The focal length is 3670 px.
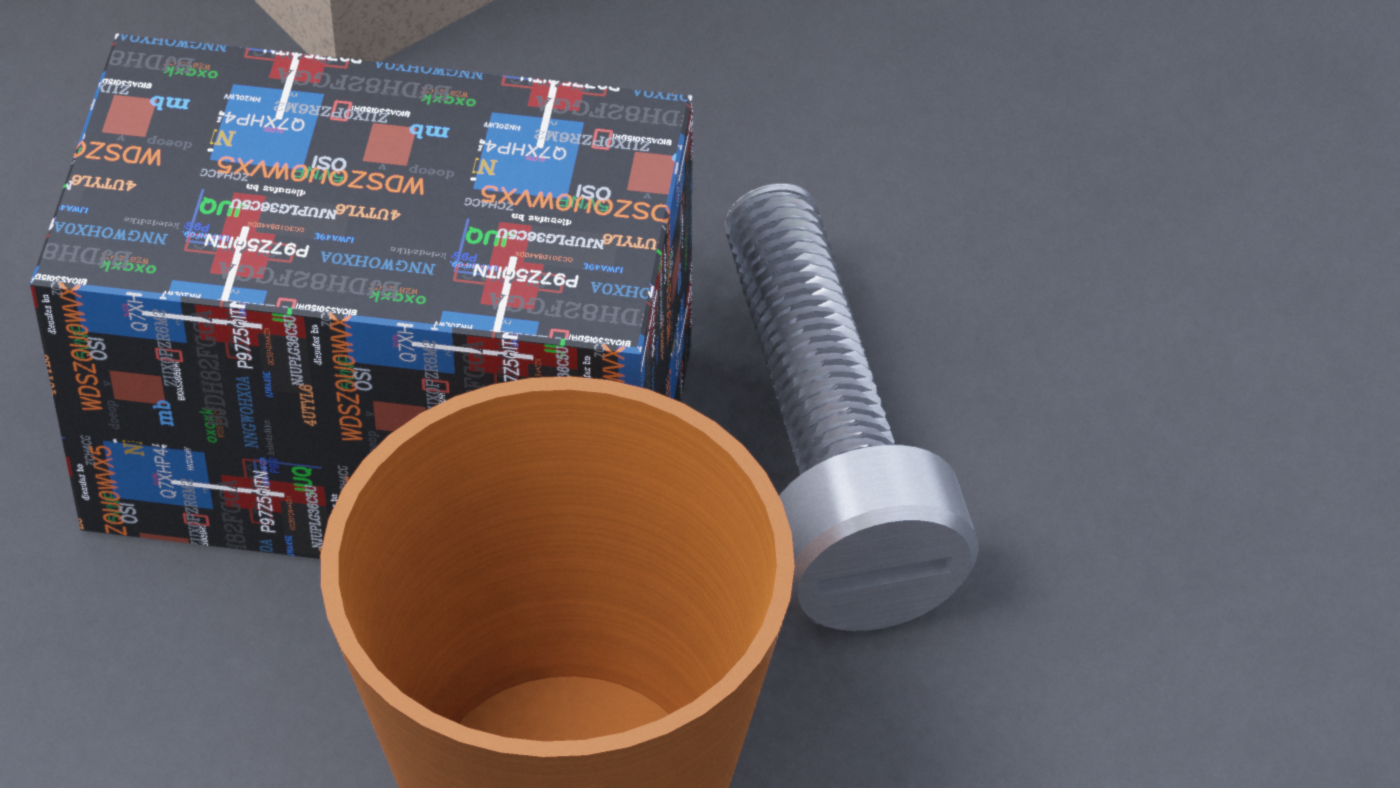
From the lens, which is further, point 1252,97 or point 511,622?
point 1252,97

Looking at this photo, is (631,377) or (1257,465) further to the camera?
(1257,465)

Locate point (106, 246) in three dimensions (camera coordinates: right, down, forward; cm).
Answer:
(-10.9, -2.7, 67.4)

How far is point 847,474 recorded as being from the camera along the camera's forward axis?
69.0cm

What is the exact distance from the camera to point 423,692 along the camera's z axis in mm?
678

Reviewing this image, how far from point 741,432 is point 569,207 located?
8.3 cm

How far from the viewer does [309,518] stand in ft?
2.336

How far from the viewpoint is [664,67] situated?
0.809m

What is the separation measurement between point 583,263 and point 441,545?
58 mm

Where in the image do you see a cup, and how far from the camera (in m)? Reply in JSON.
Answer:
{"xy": [559, 589], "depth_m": 0.685}

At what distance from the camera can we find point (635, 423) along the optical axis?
0.655 metres

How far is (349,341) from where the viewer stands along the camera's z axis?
2.193 ft

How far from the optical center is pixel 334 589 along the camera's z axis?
625 mm

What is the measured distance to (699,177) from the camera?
78.8 centimetres

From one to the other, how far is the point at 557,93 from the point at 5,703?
6.18 inches

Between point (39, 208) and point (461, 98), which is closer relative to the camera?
point (461, 98)

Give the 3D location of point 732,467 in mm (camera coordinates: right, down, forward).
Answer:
(6, 13, 645)

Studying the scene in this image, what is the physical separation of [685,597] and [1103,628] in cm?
9.1
